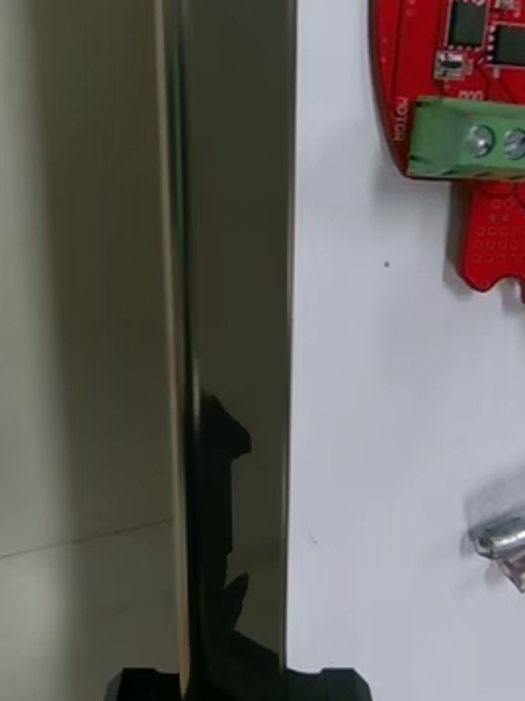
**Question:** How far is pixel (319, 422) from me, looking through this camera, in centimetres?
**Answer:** Around 13.6 centimetres.

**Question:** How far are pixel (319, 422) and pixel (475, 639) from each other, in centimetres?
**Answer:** Around 6.4 centimetres.

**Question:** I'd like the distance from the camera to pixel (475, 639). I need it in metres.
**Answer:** Around 0.162 metres.

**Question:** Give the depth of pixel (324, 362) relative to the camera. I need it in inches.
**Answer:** Around 5.2 inches.

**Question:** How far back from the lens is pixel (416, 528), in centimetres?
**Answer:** Around 14.9 centimetres.

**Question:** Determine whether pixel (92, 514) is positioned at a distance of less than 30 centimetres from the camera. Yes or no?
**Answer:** Yes.

